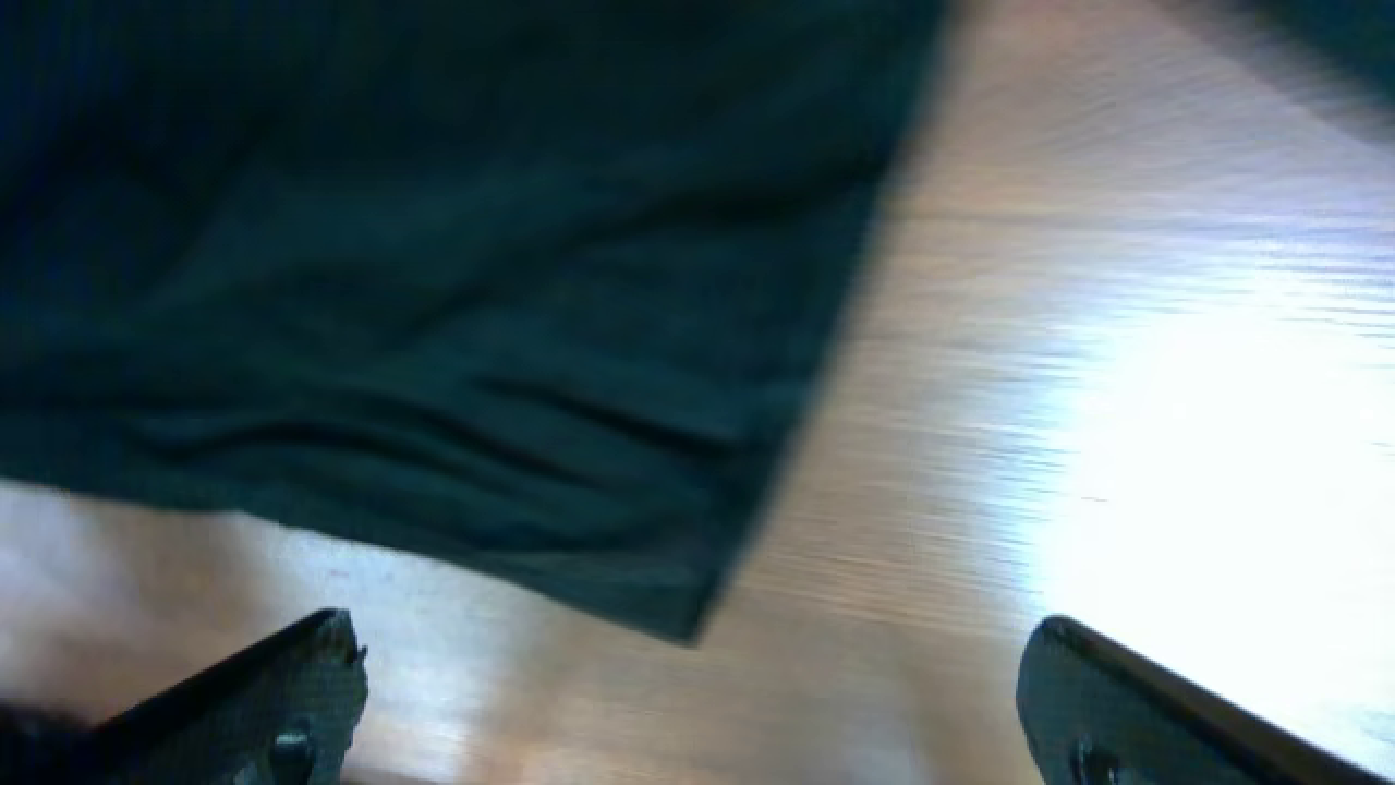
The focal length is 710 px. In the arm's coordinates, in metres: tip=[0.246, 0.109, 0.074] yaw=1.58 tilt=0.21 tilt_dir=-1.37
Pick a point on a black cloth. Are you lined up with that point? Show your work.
Black cloth: pixel (428, 243)
Spot straight below the gripper: (766, 374)
Gap right in the image ≈ -0.086 m
Gap up in the image ≈ 0.028 m
Image right, in the arm's axes = (cos(yaw), sin(yaw)) = (cos(1.58), sin(1.58)) = (-0.009, 1.000)
Image up, in the arm's axes = (-sin(yaw), cos(yaw)) = (-1.000, -0.009)
Move = gap right × image right + gap up × image up = -0.086 × (-0.009, 1.000) + 0.028 × (-1.000, -0.009) = (-0.027, -0.086) m
Goal = tip + move = (0.246, 0.109) + (-0.027, -0.086) = (0.219, 0.023) m
Length of the move = √((-0.027)² + (-0.086)²) = 0.090 m
Lined up (within 0.02 m)? 0.090 ≥ 0.02, so no
